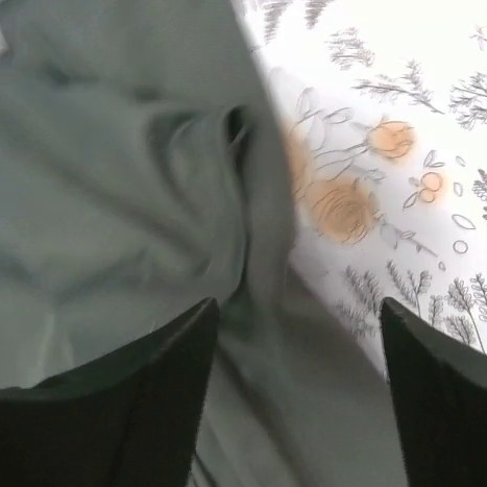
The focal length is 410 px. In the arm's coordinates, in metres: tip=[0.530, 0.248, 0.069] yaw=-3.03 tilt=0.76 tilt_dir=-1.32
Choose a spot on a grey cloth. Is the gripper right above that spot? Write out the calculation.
Grey cloth: at (126, 201)
Going straight down, the gripper lands at: (312, 281)
Offset right in the picture ≈ -0.089 m
Offset up in the picture ≈ 0.038 m
Picture right, in the arm's axes = (cos(yaw), sin(yaw)) = (cos(-3.03), sin(-3.03)) = (-0.994, -0.111)
Picture up, in the arm's axes = (-sin(yaw), cos(yaw)) = (0.111, -0.994)
Move = offset right × picture right + offset up × picture up = -0.089 × (-0.994, -0.111) + 0.038 × (0.111, -0.994) = (0.093, -0.028) m
Goal = tip + move = (0.530, 0.248) + (0.093, -0.028) = (0.623, 0.220) m
Length of the move = √(0.093² + (-0.028)²) = 0.097 m
Lined up (within 0.02 m)? 0.097 ≥ 0.02, so no
